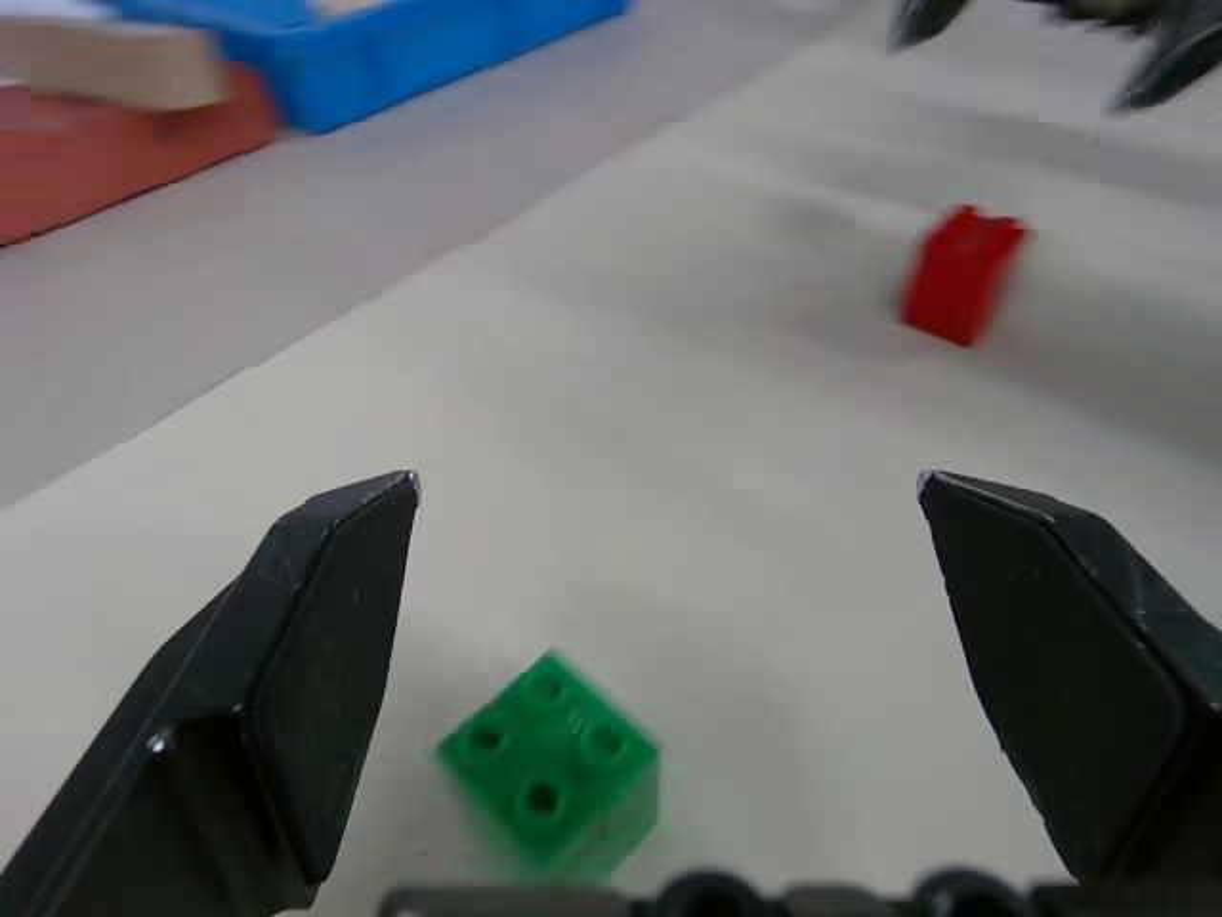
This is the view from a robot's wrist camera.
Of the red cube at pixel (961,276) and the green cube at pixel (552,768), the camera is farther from the red cube.
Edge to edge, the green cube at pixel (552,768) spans 31 mm.
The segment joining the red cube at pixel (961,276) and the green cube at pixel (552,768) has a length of 224 mm.
